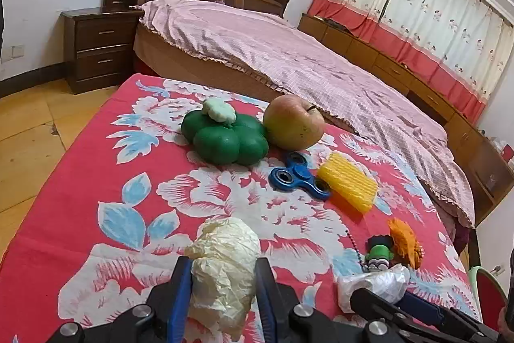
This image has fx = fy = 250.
[request] Counting pixel rows from the top of the image, which of the apple or the blue fidget spinner has the higher row index?
[reply] the blue fidget spinner
[request] To centre the red flowered cloth located at (128, 196) in the next shot, should the wrist yaw left or right?
[reply] left
